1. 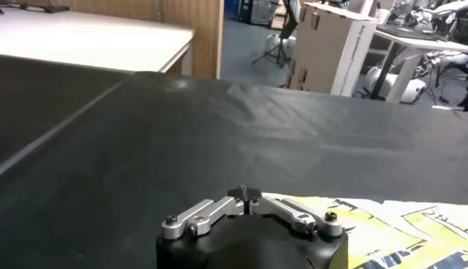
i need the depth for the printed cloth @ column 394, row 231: 22.7 cm.
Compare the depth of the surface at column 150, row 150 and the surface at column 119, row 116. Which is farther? The surface at column 119, row 116.
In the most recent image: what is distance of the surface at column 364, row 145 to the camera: 35.6 cm.
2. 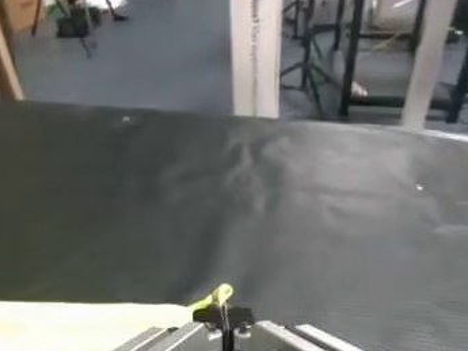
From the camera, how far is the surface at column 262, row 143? 42.0 cm.
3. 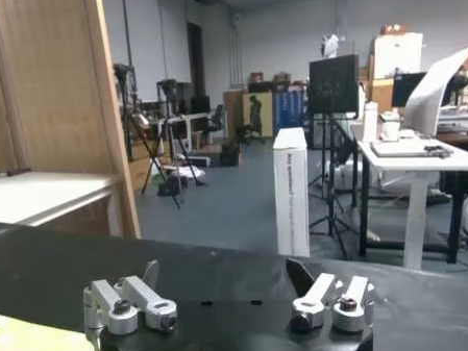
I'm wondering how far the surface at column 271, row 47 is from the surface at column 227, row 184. 445.3 cm.
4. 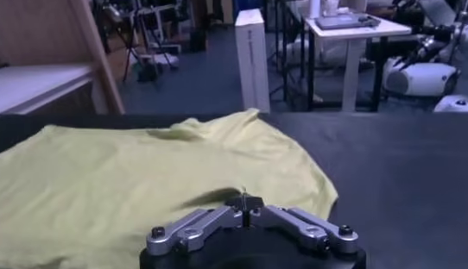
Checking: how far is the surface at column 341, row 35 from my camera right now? 116.5 cm.
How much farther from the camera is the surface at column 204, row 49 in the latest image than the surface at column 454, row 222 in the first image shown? 490.5 cm.
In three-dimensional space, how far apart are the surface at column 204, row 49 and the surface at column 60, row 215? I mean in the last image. 507.1 cm.
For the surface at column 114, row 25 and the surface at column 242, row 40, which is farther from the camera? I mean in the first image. The surface at column 242, row 40.
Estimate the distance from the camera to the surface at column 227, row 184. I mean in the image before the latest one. 428.2 cm.
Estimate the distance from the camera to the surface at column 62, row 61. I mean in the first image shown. 52.6 cm.
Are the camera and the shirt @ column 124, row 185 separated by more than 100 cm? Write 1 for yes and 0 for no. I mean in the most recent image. 0
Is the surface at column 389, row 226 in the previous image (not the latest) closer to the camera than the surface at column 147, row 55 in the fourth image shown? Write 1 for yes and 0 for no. 1
